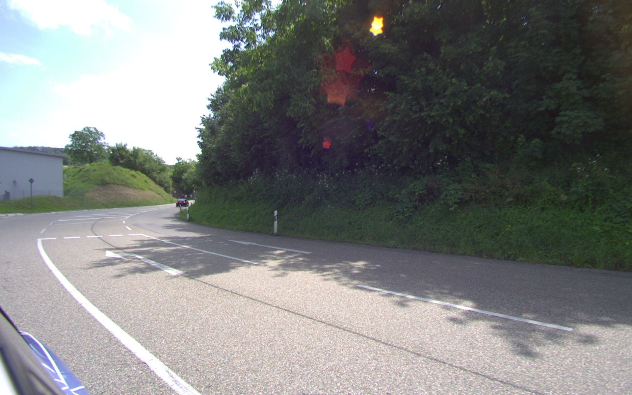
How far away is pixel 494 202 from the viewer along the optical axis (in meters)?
10.3

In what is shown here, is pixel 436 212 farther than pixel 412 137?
No

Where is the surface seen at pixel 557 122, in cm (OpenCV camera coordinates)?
(807, -234, 1076)

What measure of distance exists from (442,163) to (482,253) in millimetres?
5012

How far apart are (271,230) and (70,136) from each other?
7679cm

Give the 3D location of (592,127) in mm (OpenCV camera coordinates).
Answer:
(7537, -1791, 8802)

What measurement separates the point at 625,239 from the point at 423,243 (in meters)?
4.61

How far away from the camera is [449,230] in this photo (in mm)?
10145

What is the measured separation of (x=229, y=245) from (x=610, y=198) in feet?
35.9

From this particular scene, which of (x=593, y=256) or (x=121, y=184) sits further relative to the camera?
(x=121, y=184)

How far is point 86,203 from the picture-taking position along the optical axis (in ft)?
147

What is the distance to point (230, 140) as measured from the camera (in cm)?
2357

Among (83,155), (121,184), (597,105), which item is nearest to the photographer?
(597,105)

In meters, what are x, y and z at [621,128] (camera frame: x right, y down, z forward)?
(9.21, -1.95, 9.74)

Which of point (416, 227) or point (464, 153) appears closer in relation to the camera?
point (416, 227)

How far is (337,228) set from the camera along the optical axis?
520 inches

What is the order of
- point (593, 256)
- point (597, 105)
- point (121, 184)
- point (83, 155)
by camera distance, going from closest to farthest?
point (593, 256)
point (597, 105)
point (121, 184)
point (83, 155)

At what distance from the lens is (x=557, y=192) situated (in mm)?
9189

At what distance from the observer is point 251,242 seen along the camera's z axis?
1166cm

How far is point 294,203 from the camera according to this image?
670 inches

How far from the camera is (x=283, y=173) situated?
17.9 m

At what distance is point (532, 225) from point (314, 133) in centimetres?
969

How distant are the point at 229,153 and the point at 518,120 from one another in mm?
18929
